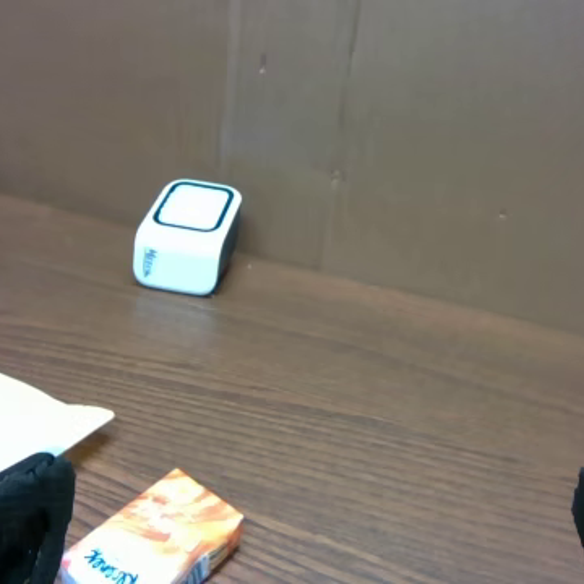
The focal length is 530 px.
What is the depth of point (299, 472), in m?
0.347
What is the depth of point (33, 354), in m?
0.421
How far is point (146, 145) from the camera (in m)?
0.668
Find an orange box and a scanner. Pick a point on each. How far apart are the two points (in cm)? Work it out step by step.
Orange box: at (153, 536), depth ≈ 25.7 cm
Scanner: at (188, 237), depth ≈ 53.3 cm
Gap across the image ≈ 18.2 cm
Depth gap = 53.3 - 25.7 = 27.6 cm
Straight-line distance = sqrt(gap across the image^2 + depth gap^2) = sqrt(18.2^2 + 27.6^2) = 33.1 cm
